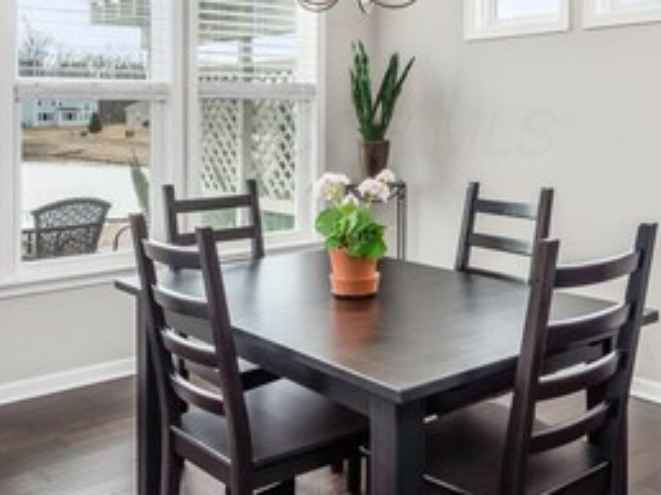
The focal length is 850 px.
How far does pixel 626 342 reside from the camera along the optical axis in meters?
2.08

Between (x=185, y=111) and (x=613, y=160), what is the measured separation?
7.28ft

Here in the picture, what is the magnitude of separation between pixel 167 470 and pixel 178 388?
0.25 meters

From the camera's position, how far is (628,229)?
3.93 metres

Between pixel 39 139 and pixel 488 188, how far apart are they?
2320 millimetres

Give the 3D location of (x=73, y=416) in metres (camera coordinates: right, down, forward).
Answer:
(-1.11, 0.71, 3.92)

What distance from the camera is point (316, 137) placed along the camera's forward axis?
511 centimetres

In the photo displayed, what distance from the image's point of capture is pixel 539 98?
427cm

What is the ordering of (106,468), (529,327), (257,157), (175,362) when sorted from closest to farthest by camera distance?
(529,327) → (175,362) → (106,468) → (257,157)

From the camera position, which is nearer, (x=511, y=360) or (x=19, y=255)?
(x=511, y=360)

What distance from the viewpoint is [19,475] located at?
3333 millimetres

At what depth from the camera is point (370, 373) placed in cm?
194

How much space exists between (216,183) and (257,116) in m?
0.47

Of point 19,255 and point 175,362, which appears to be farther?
point 19,255

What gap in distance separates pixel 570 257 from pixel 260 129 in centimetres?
191

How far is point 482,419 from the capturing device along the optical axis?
2447 millimetres

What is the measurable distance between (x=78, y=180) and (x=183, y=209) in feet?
4.08

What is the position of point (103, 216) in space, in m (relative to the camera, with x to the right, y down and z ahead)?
(-1.13, -0.18, 4.38)

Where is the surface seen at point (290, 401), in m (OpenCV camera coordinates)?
(-0.11, 0.44, 2.62)

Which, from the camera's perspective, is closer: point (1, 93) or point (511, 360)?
point (511, 360)

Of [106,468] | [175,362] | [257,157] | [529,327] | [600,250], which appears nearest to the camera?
[529,327]

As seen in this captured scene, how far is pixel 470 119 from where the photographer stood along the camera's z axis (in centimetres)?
468

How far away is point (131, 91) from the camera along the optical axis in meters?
4.34
